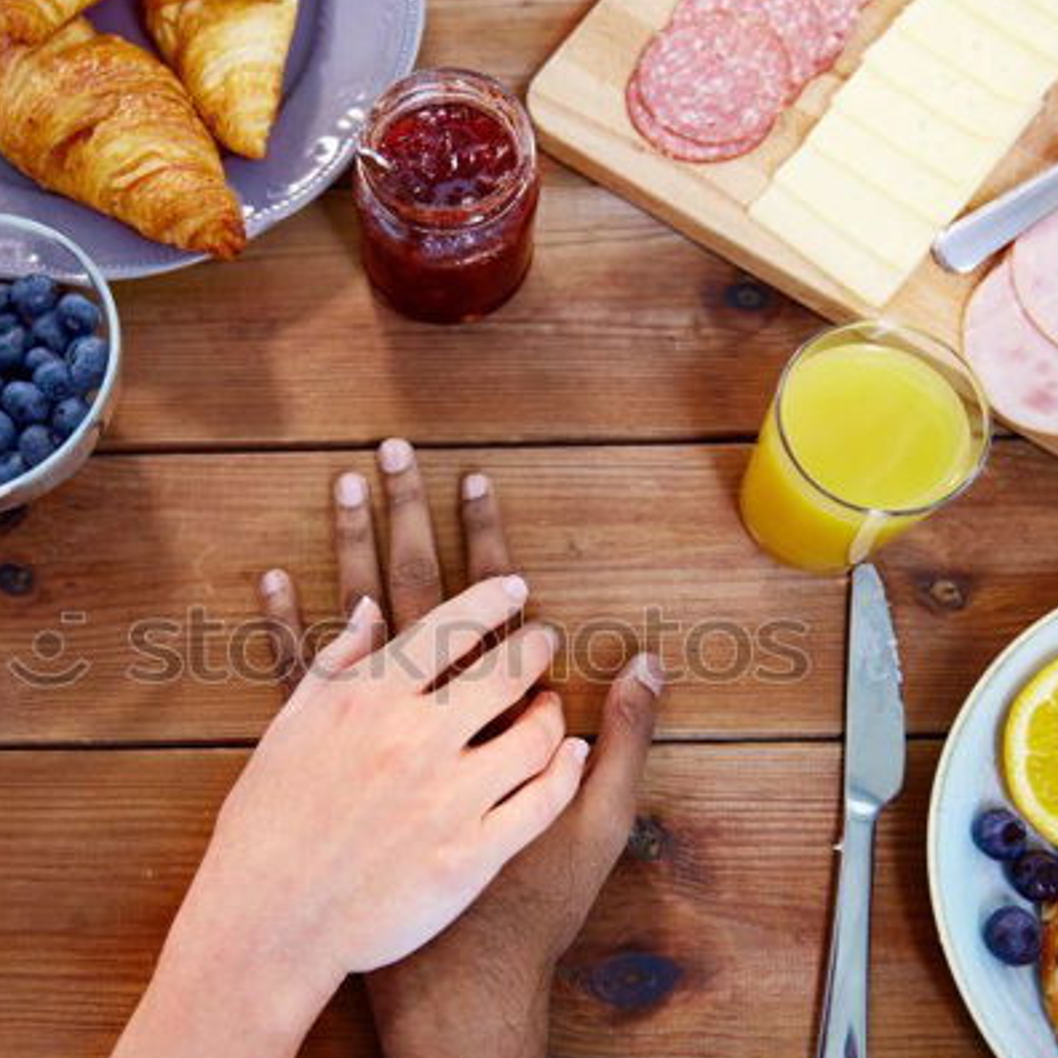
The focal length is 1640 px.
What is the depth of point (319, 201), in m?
0.60
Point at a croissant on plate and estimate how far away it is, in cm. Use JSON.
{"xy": [102, 129], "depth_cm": 55.8}
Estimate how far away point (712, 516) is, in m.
0.57
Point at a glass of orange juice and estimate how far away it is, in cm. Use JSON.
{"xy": [861, 444], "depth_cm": 54.7}
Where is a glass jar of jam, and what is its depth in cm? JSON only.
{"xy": [447, 196], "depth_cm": 54.5}
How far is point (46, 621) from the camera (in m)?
0.57
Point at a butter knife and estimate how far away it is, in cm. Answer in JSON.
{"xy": [856, 866], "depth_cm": 53.1}
